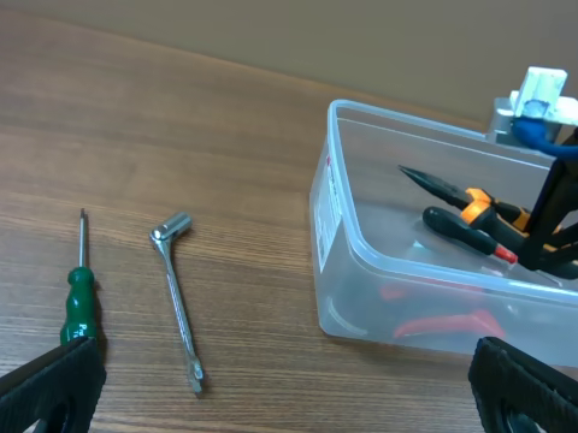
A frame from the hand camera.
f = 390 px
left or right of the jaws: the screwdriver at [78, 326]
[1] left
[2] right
[1] left
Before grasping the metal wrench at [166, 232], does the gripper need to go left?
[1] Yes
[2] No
[1] Yes
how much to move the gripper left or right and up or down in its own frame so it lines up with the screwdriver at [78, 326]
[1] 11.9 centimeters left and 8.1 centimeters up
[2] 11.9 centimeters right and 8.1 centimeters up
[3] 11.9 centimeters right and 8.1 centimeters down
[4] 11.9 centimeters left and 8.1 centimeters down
[4] 11.9 centimeters left and 8.1 centimeters down
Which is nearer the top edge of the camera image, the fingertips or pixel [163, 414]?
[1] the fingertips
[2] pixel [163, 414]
[1] the fingertips
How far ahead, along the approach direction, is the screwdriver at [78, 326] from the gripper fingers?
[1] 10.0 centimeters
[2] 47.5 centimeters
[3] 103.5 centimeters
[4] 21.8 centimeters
[1] 10.0 centimeters
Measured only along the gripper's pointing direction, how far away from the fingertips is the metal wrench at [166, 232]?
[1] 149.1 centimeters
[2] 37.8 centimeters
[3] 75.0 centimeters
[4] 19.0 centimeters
[4] 19.0 centimeters
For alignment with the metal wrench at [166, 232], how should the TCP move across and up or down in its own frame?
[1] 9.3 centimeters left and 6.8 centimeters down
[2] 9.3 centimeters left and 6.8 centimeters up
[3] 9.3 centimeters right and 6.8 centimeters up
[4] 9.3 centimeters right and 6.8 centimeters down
[1] 9.3 centimeters left and 6.8 centimeters down
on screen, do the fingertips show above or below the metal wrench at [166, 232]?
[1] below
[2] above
[1] below
